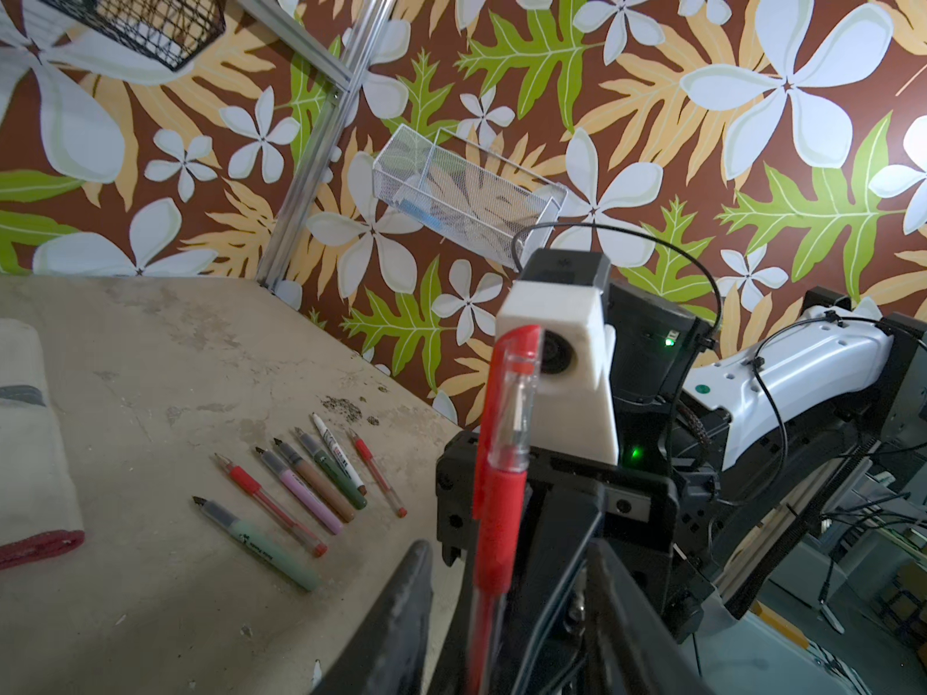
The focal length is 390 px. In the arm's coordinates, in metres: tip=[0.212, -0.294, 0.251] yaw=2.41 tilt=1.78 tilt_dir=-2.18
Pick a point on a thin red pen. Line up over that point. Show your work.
Thin red pen: at (497, 523)
Going straight down, the gripper lands at: (460, 641)
Offset right in the picture ≈ -0.008 m (measured parallel to the ground, though from here the point appears right of the landing spot)
Offset up in the picture ≈ -0.002 m
Picture right, in the arm's axes = (cos(yaw), sin(yaw)) = (cos(2.41), sin(2.41)) = (-0.744, 0.668)
Picture up, in the arm's axes = (-sin(yaw), cos(yaw)) = (-0.668, -0.744)
Move = offset right × picture right + offset up × picture up = -0.008 × (-0.744, 0.668) + (-0.002) × (-0.668, -0.744) = (0.007, -0.004) m
New position = tip + move = (0.212, -0.294) + (0.007, -0.004) = (0.219, -0.298) m
Length of the move = √(0.007² + (-0.004)²) = 0.008 m
Already lined up (within 0.02 m)? 0.008 < 0.02, so yes
